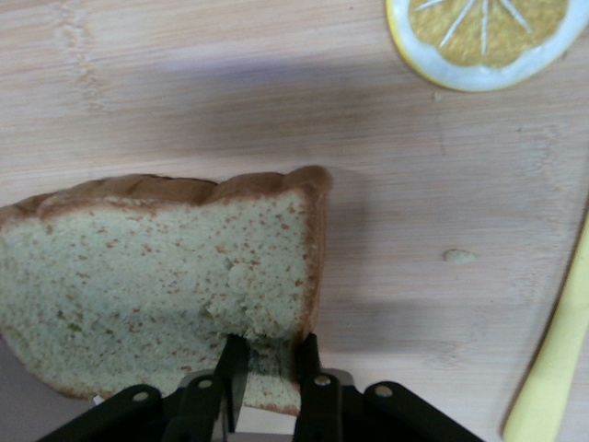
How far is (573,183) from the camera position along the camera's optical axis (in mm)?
123

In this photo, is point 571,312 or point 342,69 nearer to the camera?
point 342,69

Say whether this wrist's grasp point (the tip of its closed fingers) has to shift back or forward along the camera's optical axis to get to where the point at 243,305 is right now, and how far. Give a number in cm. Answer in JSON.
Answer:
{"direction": "back", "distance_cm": 2.9}

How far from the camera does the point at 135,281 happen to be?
0.446 feet

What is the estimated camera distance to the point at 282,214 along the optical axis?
0.387 feet

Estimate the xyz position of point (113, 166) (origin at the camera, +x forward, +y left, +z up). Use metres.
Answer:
(0.144, 0.074, 0.023)

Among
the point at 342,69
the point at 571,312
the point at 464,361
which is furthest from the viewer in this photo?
the point at 464,361

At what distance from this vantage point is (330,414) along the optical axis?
93 millimetres

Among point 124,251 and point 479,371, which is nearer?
point 124,251

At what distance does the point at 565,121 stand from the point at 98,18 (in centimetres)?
16.0

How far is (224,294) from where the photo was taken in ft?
0.439

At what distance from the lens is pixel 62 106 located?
136mm

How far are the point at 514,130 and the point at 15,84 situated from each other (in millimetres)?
182

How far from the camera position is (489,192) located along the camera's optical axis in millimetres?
129

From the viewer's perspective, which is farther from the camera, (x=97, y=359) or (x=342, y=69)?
(x=97, y=359)

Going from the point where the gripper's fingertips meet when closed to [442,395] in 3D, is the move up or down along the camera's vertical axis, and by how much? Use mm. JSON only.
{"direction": "down", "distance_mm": 26}

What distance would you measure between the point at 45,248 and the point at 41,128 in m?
0.048

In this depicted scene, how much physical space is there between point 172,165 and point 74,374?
10.7cm

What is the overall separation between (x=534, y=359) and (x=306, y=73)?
15.6cm

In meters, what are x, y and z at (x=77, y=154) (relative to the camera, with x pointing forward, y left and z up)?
(0.144, 0.089, 0.028)

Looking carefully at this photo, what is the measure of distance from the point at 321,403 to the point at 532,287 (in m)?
0.101

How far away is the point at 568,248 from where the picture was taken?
13.3 centimetres

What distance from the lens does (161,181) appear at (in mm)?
137

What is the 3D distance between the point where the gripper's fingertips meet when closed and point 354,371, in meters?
0.044

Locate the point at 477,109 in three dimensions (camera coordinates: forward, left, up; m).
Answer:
(0.117, -0.060, 0.038)

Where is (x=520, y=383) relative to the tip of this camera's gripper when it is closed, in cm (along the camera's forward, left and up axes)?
(0.1, -11.5, -1.5)

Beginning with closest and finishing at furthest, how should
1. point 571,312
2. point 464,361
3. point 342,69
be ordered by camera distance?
point 342,69, point 571,312, point 464,361
